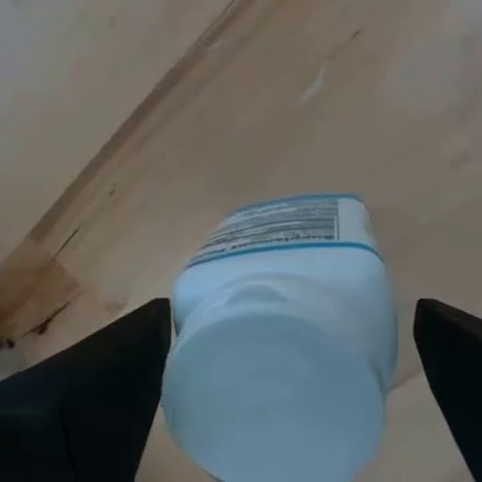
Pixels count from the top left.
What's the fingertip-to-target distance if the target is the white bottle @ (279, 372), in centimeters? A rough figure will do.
3
